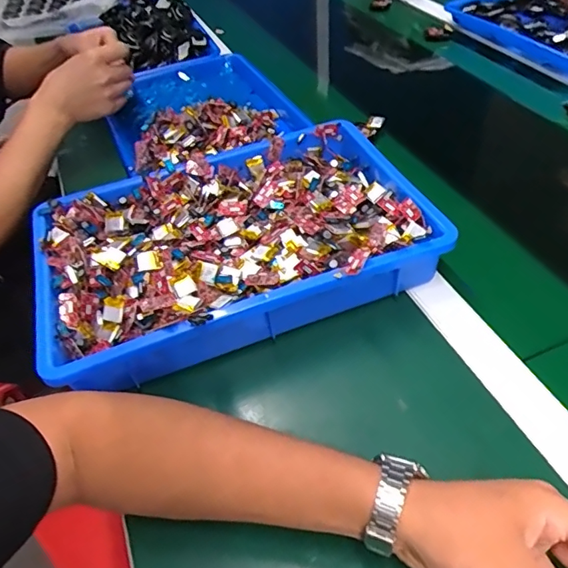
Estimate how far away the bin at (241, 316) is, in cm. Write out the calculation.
Edges: (35, 349), (455, 227)
Actual span ≈ 44.1 cm
Span in the image = √((455 - 35)² + (349 - 227)²) = 437 px
Focal length ≈ 510 px
Distance from the camera = focal length × actual span / span in the image = 510 × 44.1 / 437 = 51.5 cm
